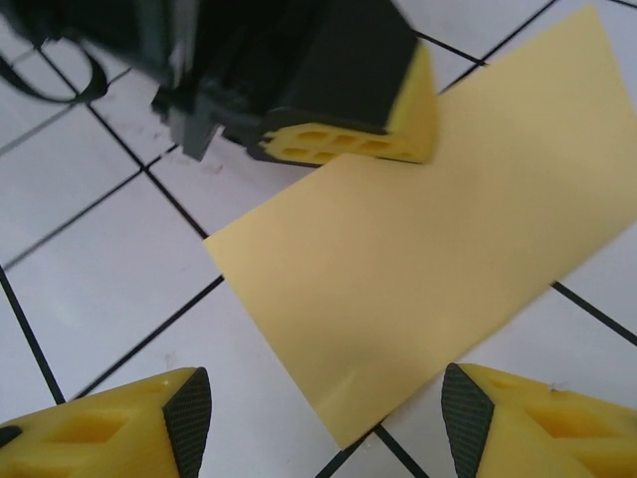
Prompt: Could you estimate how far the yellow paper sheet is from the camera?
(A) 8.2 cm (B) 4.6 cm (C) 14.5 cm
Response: (C) 14.5 cm

